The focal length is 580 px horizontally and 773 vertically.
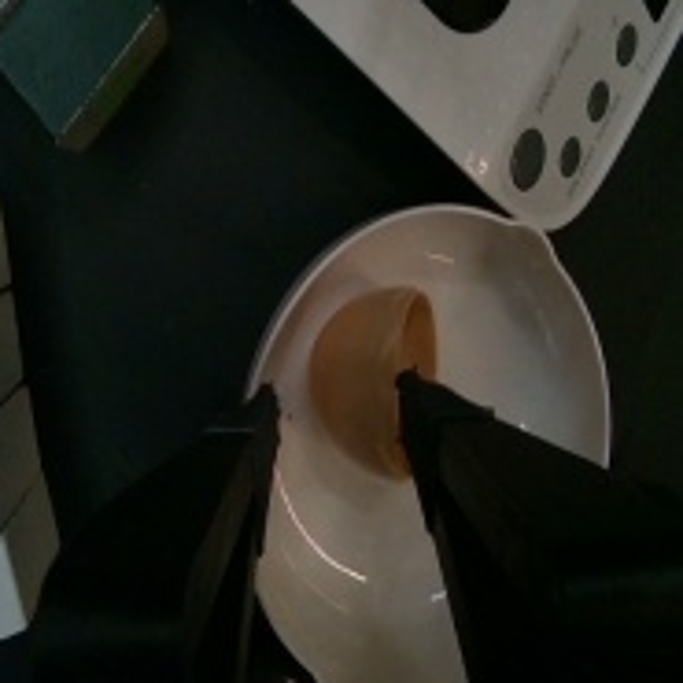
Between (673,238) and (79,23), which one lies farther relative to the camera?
(673,238)

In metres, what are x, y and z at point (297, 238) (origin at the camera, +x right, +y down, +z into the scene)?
(-0.013, -0.022, 0.166)

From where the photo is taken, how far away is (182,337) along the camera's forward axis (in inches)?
6.46

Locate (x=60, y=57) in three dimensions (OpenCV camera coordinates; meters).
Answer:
(-0.059, -0.045, 0.117)

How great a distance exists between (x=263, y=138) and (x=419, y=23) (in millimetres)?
50

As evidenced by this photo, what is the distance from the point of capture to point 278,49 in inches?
6.15

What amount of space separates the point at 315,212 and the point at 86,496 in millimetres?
91

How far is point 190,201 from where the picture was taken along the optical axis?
0.158 meters

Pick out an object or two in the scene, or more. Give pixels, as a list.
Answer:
- egg shell [371, 337]
- pan [555, 396]

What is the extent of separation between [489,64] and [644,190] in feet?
0.267

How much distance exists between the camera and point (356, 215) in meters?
0.168

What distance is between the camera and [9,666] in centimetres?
16.9

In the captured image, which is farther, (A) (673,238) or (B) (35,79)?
(A) (673,238)

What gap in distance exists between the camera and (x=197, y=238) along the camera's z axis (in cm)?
16.0

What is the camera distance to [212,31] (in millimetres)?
152

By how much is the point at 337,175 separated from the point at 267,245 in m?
0.025

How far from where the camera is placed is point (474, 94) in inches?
5.34

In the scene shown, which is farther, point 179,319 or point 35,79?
point 179,319
